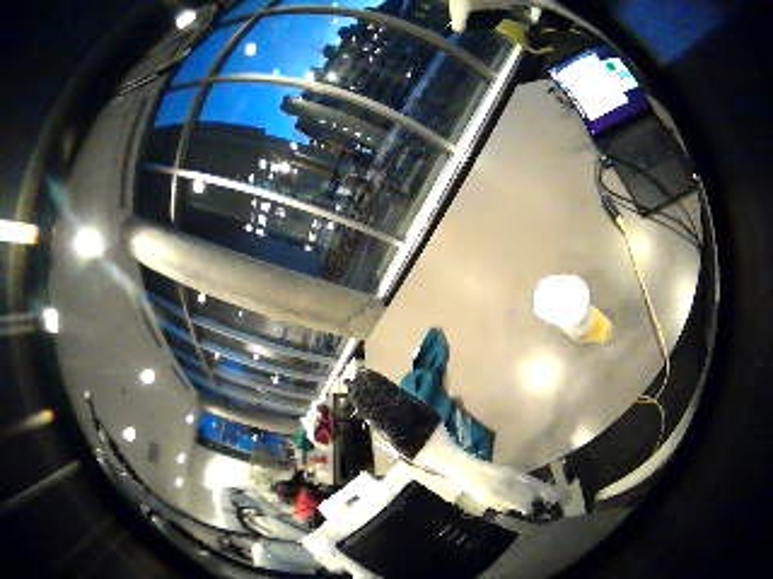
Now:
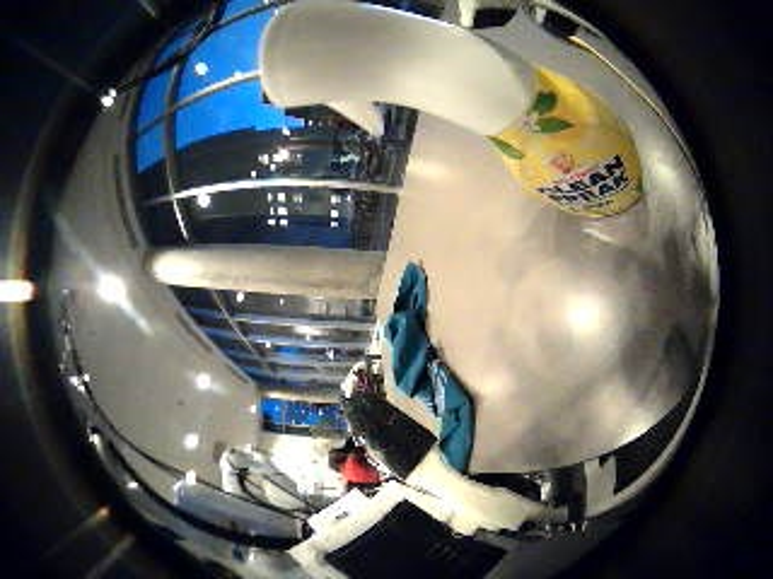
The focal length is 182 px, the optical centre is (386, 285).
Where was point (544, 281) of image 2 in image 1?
[545, 364]
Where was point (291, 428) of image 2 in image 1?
[225, 447]
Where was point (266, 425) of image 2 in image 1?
[200, 439]
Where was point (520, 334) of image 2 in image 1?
[528, 391]
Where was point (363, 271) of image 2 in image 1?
[346, 308]
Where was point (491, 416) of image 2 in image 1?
[505, 440]
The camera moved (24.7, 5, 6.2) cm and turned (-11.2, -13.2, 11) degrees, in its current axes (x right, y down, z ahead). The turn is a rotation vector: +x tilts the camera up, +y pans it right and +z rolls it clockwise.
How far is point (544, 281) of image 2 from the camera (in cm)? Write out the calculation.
Same point in image 1: (545, 364)
Lens distortion: too large to triangulate
Estimated depth: about 16.2 cm
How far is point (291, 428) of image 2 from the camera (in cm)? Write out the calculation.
Same point in image 1: (225, 447)
Lens distortion: too large to triangulate
Estimated depth: about 445.4 cm
